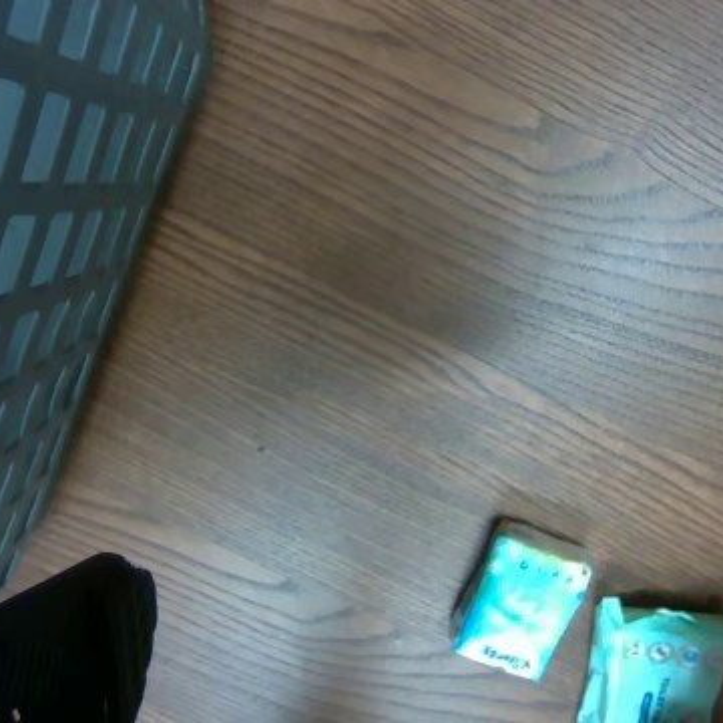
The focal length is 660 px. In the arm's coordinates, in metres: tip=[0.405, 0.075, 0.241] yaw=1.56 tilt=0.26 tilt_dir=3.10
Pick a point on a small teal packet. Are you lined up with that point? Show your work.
Small teal packet: at (661, 649)
Where the gripper would land: (448, 334)
Error right in the image ≈ 0.118 m
Error up in the image ≈ -0.170 m
Image right, in the arm's axes = (cos(yaw), sin(yaw)) = (cos(1.56), sin(1.56)) = (0.011, 1.000)
Image up, in the arm's axes = (-sin(yaw), cos(yaw)) = (-1.000, 0.011)
Move = error right × image right + error up × image up = 0.118 × (0.011, 1.000) + (-0.170) × (-1.000, 0.011) = (0.171, 0.116) m
New position = tip + move = (0.405, 0.075) + (0.171, 0.116) = (0.576, 0.191) m
Distance to move = √(0.171² + 0.116²) = 0.207 m
Lined up (within 0.02 m)? 0.207 ≥ 0.02, so no
